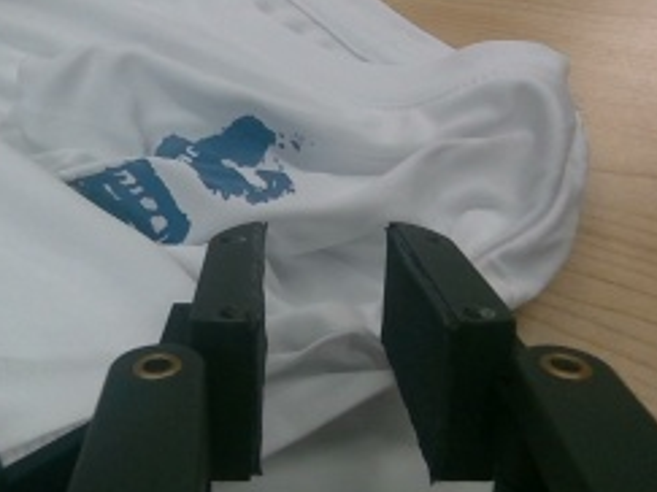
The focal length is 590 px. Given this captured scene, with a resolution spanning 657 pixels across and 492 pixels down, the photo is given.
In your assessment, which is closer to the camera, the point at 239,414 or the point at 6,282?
the point at 239,414

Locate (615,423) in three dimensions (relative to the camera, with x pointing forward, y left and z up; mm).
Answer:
(62, -29, -18)

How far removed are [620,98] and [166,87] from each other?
12.8 cm

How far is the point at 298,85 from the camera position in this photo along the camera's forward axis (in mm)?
165

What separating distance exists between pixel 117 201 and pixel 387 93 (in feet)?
0.251

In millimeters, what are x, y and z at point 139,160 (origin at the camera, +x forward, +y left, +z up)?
(132, 44, 20)

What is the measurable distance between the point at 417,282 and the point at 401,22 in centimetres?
13.5

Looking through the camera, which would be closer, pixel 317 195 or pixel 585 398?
pixel 585 398

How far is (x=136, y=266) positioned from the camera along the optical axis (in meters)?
0.120

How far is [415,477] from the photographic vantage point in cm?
9.9

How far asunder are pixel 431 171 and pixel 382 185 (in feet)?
0.035

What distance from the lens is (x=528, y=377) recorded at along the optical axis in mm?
70

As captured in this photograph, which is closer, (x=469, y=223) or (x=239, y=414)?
(x=239, y=414)

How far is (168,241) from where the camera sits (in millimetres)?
124

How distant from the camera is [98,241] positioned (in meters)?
0.120

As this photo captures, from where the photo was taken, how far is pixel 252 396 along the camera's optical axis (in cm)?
7.4

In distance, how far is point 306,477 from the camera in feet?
0.324

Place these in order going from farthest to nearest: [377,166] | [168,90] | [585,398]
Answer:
[168,90] → [377,166] → [585,398]

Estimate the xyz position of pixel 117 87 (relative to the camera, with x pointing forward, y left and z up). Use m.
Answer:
(0.160, 0.059, 0.045)

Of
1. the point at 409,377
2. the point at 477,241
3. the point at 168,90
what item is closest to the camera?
the point at 409,377

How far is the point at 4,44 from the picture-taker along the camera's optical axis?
19.7 centimetres

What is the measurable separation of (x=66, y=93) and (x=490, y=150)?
0.379ft

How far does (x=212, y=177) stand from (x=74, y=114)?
0.197 ft
